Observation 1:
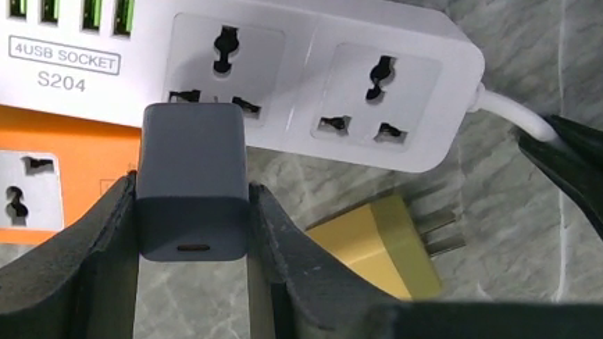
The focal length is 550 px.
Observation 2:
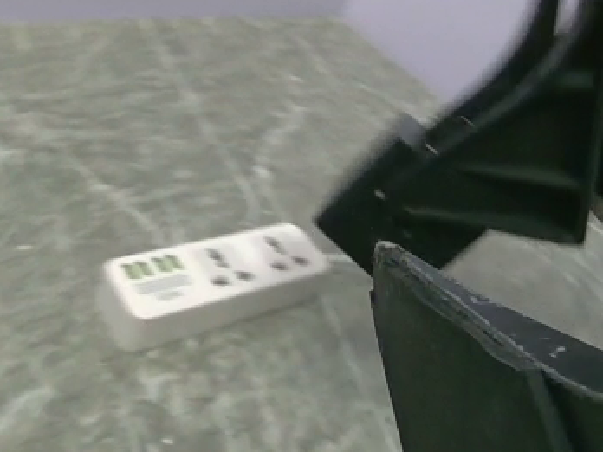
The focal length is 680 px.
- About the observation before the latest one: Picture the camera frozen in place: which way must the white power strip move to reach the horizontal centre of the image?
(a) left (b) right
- (b)
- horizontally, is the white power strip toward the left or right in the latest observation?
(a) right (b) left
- (b)
